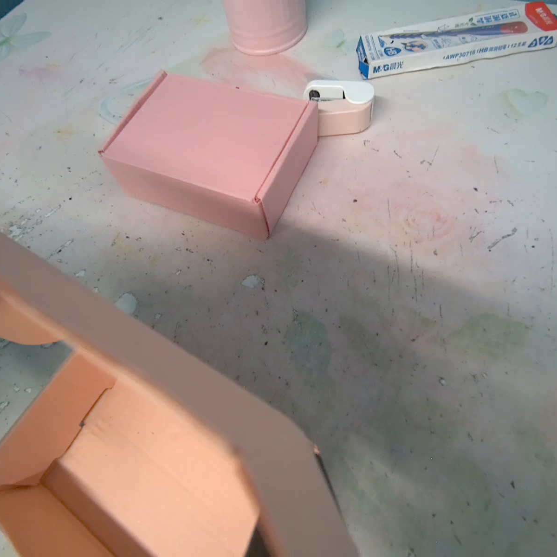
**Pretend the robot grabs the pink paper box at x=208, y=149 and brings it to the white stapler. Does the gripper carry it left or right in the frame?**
Right

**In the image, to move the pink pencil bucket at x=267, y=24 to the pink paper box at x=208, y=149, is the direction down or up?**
Down

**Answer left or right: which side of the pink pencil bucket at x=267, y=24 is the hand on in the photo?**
Right

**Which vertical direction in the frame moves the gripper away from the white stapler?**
Down

